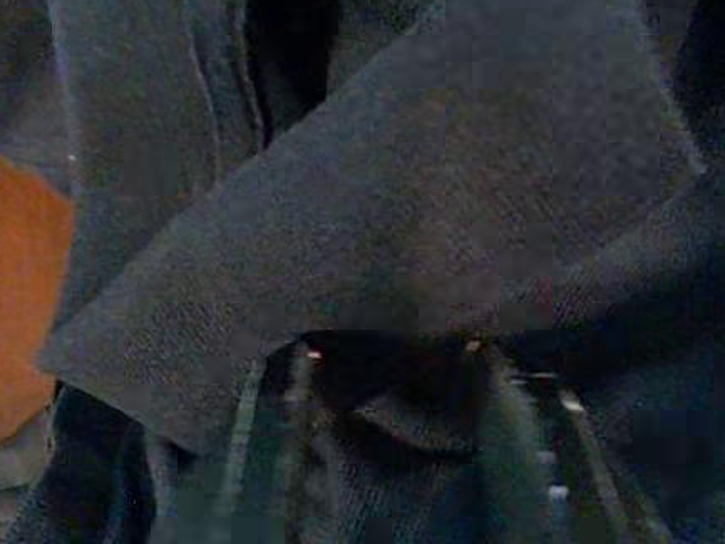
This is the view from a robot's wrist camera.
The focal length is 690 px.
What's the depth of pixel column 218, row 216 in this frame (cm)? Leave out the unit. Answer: 9.8
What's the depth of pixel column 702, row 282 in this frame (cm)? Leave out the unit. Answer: 9.9
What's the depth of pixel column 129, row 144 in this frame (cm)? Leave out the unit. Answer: 11.8
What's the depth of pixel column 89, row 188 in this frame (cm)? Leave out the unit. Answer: 12.4
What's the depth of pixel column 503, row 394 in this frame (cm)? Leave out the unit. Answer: 9.0
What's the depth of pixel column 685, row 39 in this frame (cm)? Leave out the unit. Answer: 9.3
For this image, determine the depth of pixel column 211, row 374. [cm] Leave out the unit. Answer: 10.8
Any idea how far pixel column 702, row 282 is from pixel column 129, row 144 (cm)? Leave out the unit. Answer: 9.4
